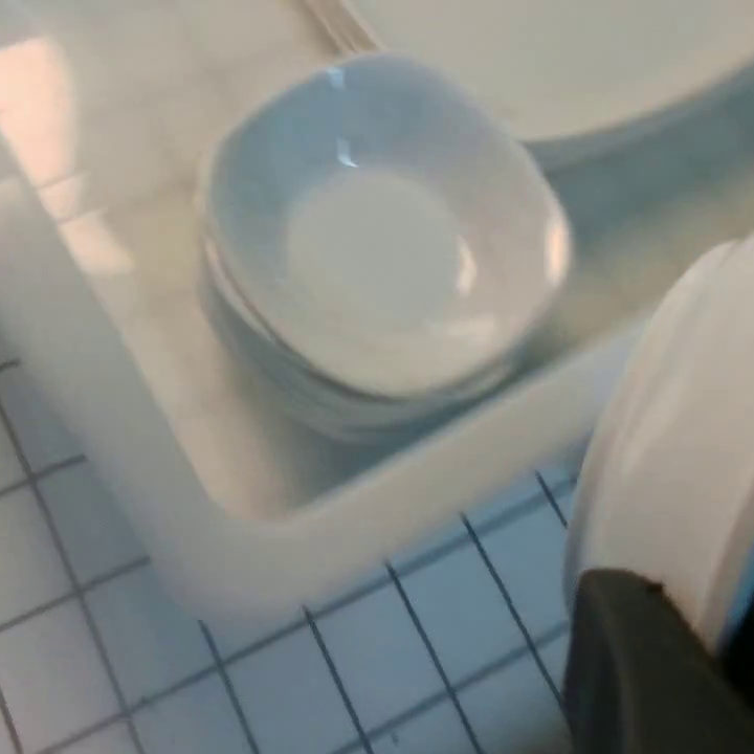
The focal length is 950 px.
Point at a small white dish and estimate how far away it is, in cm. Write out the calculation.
Pixel: (392, 237)
Opposite edges: (263, 107), (511, 356)
Apparent size = sqrt((511 - 263)^2 + (356 - 107)^2) = 351 px
Real size ≈ 13.7 cm
Depth = focal length * real size / apparent size = 950 * 13.7 / 351 = 37.1 cm
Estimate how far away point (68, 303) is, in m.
0.261
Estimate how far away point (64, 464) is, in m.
0.384
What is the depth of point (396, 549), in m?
0.257
